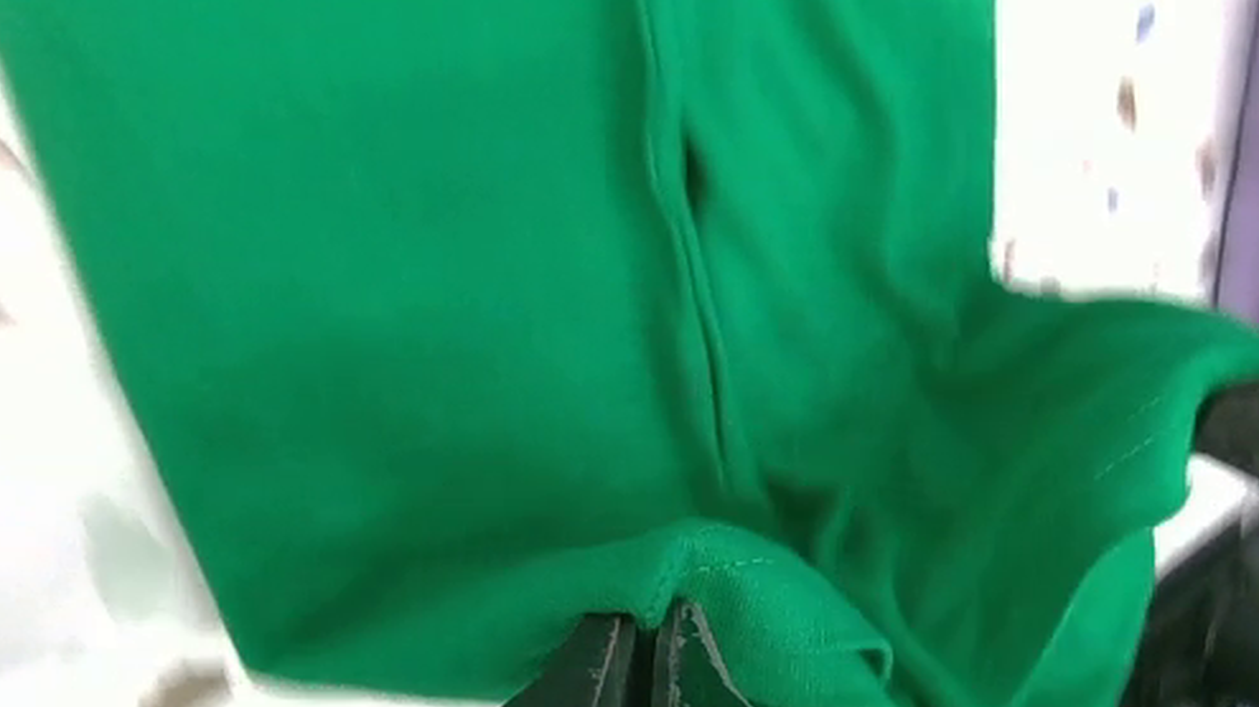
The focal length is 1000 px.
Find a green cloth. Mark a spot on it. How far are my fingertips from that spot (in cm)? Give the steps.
Where the fingertips would meet: pixel (648, 617), depth ≈ 14.8 cm
Green cloth: pixel (520, 189), depth ≈ 20.1 cm
Forward = object depth - fingertip depth = 20.1 - 14.8 = 5.3 cm
Right of the fingertips ≈ -2.9 cm
Down from the fingertips ≈ -7.8 cm
Distance = sqrt(forward^2 + right^2 + down^2) = sqrt(5.3^2 + (-2.9)^2 + (-7.8)^2) = 9.9 cm
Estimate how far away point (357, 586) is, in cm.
19.5
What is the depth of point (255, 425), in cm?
18.1
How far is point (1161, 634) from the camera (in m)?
0.414
